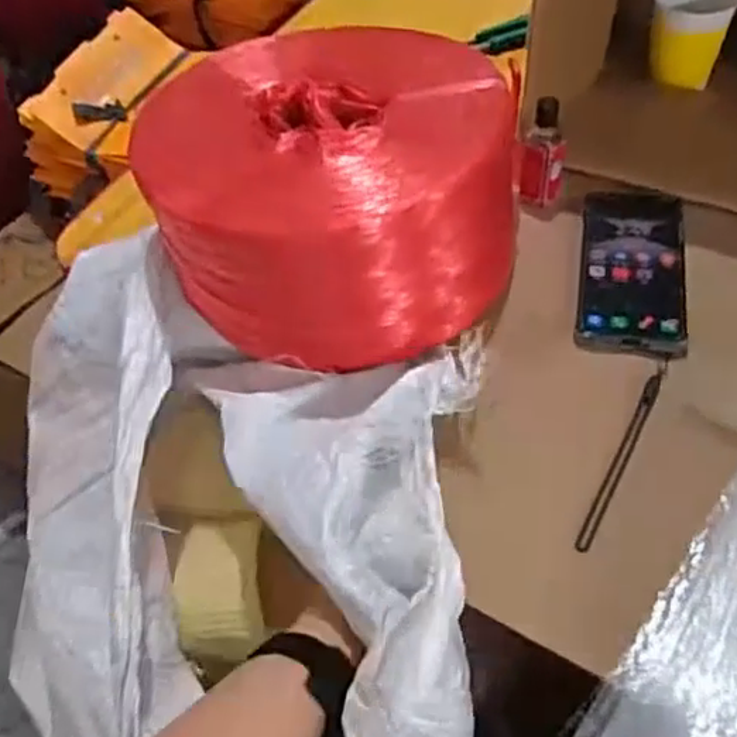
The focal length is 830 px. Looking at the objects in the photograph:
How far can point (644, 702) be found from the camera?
1.334 feet

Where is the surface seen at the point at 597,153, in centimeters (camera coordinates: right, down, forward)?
(22.9, -21.4, 83.9)

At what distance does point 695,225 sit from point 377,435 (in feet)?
1.509

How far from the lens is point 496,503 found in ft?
1.689

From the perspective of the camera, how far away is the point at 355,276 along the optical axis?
0.565 metres

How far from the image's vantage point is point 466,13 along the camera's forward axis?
104.1cm

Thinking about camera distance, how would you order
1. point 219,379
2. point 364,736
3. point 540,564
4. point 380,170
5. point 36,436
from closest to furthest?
point 364,736
point 540,564
point 380,170
point 219,379
point 36,436

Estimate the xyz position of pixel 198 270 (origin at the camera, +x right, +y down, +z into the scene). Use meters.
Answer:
(-0.118, -0.068, 0.583)

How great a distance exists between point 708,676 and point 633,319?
0.261 metres

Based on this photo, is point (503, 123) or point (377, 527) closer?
point (377, 527)

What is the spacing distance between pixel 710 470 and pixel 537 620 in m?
0.142

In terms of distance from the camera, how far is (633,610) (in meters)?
0.452

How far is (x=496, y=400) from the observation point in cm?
55.8

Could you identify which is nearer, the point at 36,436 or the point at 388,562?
the point at 388,562

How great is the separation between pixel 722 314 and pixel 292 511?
0.324m

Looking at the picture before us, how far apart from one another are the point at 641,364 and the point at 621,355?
0.048ft

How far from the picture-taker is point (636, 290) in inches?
23.90

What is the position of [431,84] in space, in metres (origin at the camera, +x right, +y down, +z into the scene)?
(0.045, -0.204, 0.608)

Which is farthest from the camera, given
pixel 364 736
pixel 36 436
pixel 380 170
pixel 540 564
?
pixel 36 436

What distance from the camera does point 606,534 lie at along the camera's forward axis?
0.487 m

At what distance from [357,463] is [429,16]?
2.382 ft

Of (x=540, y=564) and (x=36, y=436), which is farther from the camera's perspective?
(x=36, y=436)

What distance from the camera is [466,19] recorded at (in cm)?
104.1
